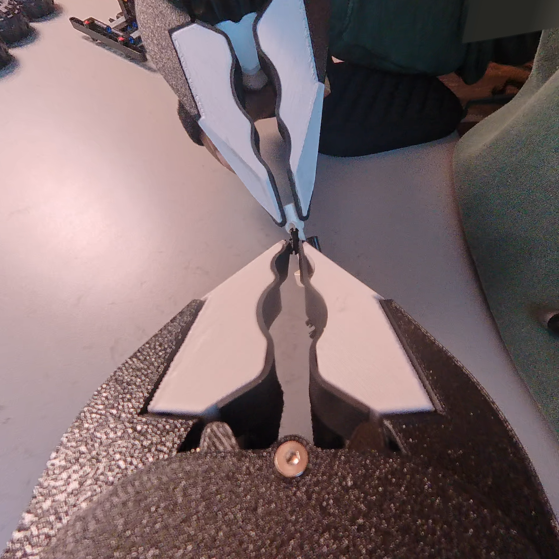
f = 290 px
Give the depth of the spot at pixel (19, 72) relative to the camera.

301 millimeters

How far away does the spot at pixel (77, 43) sit from the point where this was shot?

331 millimeters

How far off is the spot at pixel (321, 289) from the spot at pixel (19, 72)?

391 millimeters

I'd like the distance from the camera to the spot at pixel (62, 332).

183 millimeters

What's nearer the camera in this picture, the spot at pixel (49, 380) or the spot at pixel (64, 110)?

the spot at pixel (49, 380)

